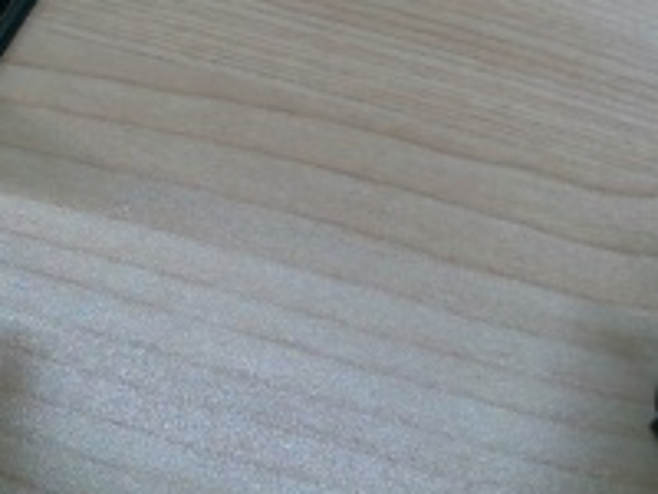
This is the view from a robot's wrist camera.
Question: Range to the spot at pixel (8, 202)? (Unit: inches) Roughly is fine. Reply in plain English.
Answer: The spot at pixel (8, 202) lies at roughly 4 inches from the camera.

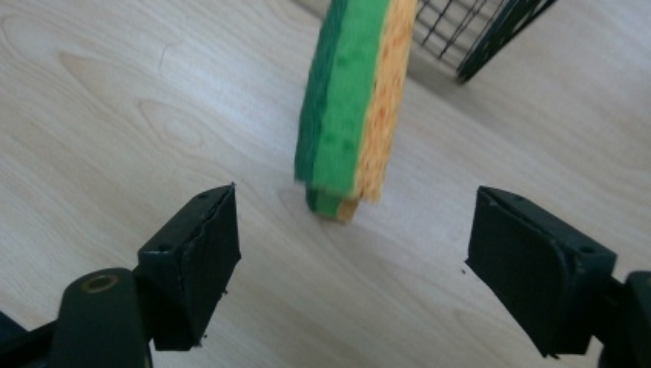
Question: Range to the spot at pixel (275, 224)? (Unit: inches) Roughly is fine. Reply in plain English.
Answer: The spot at pixel (275, 224) lies at roughly 7 inches from the camera.

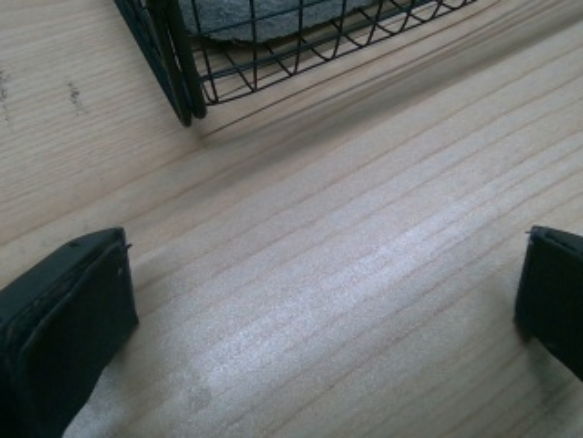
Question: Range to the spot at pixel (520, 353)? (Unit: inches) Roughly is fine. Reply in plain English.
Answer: The spot at pixel (520, 353) lies at roughly 4 inches from the camera.

